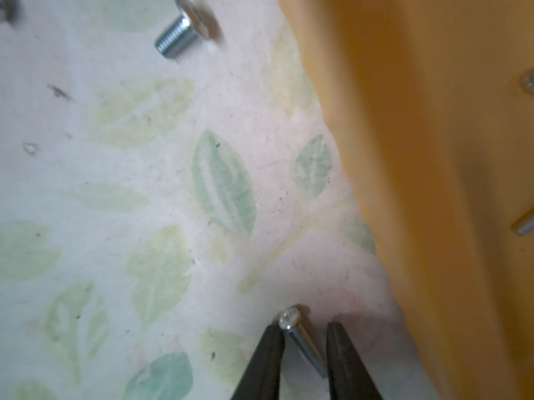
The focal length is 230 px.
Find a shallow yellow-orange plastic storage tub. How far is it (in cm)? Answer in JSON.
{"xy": [457, 149], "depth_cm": 9.4}
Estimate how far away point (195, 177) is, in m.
0.085
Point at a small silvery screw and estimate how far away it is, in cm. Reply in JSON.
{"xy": [289, 320], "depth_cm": 9.5}
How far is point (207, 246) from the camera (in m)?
0.089
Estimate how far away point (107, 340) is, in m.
0.091
